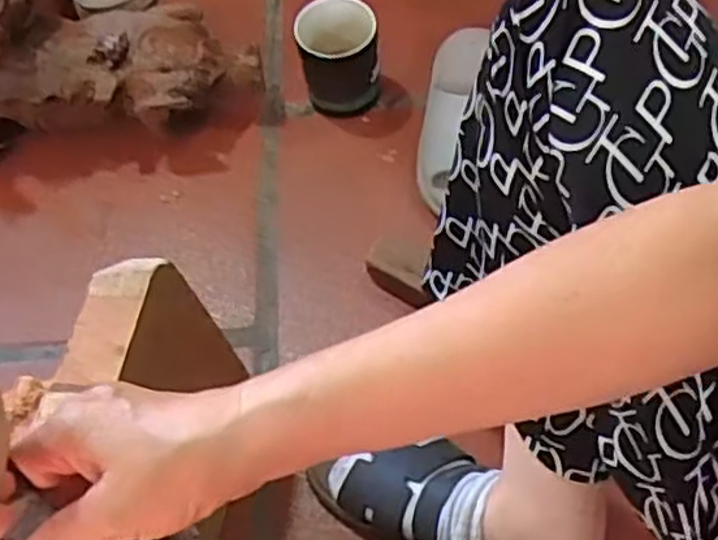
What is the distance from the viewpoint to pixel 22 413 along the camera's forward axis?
21.55 inches

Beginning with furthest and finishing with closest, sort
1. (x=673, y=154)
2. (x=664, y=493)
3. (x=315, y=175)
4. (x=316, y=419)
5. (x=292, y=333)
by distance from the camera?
1. (x=315, y=175)
2. (x=292, y=333)
3. (x=664, y=493)
4. (x=673, y=154)
5. (x=316, y=419)

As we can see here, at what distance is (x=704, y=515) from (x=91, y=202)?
2.094ft

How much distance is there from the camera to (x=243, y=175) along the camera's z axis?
822 mm

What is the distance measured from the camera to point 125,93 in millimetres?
793

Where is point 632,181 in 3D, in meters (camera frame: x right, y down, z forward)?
(0.135, -0.044, 0.388)

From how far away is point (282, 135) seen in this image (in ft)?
2.767

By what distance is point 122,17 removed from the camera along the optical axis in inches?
31.69

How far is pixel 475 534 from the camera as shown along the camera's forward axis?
537 millimetres

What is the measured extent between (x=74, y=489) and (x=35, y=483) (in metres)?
0.016

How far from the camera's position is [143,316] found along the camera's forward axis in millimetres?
515

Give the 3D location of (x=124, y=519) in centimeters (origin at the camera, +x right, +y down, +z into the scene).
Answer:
(-9.0, 9.6, 31.8)

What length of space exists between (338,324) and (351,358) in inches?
16.55

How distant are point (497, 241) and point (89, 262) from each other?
18.67 inches

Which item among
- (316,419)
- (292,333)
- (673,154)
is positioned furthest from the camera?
(292,333)

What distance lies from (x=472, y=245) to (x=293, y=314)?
10.31 inches

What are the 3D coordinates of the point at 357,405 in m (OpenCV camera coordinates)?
(-0.001, 0.053, 0.320)

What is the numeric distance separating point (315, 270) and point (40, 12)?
1.241ft

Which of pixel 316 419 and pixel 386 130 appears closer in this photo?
pixel 316 419

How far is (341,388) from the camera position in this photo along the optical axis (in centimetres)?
31.6

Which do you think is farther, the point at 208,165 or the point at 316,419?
the point at 208,165

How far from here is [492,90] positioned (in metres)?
0.440

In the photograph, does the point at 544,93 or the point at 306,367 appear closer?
the point at 306,367
